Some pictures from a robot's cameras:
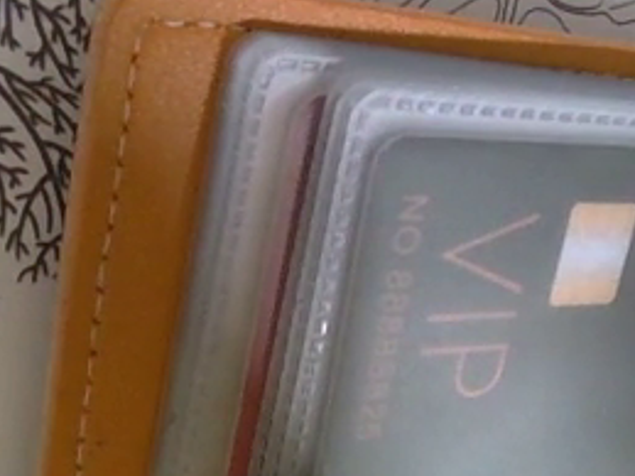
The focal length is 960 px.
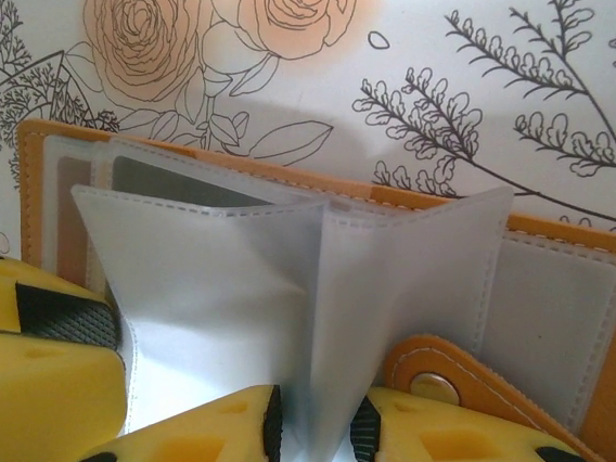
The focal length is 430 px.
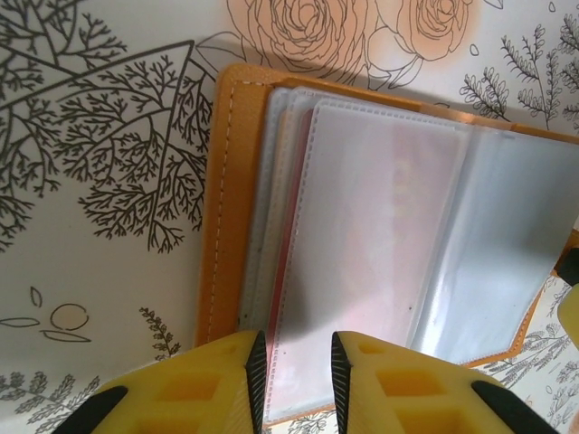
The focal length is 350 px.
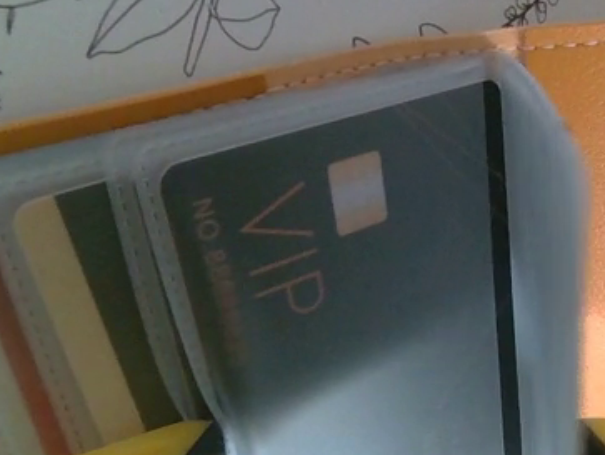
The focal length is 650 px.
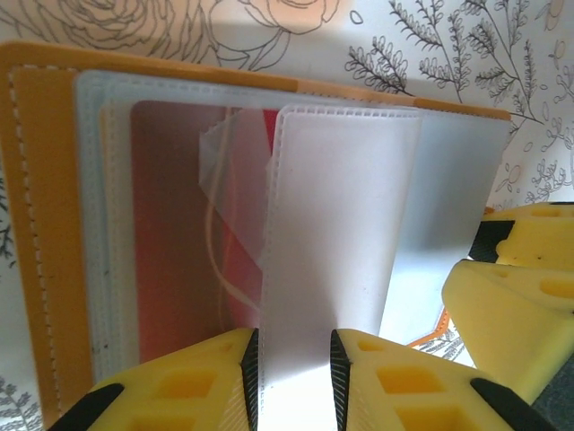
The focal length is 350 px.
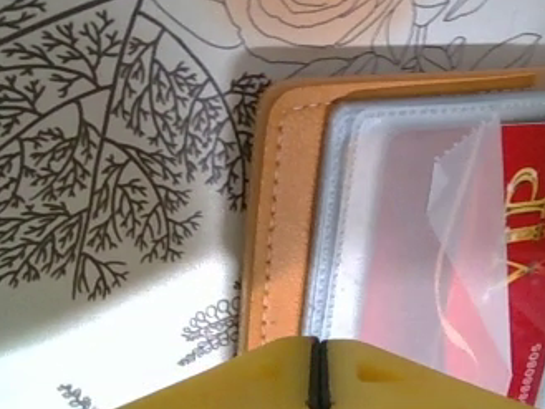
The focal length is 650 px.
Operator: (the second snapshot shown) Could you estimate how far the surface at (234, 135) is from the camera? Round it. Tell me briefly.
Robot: Around 10 centimeters.
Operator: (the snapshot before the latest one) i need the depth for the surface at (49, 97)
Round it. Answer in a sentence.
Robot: That's 6 centimeters.
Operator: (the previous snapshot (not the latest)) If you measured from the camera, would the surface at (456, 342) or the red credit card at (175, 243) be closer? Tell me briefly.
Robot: Looks like the red credit card at (175, 243).
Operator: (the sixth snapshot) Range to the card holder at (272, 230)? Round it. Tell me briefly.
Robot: 11 centimeters.
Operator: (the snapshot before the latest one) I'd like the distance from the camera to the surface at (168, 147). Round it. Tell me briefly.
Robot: Depth: 7 centimeters.
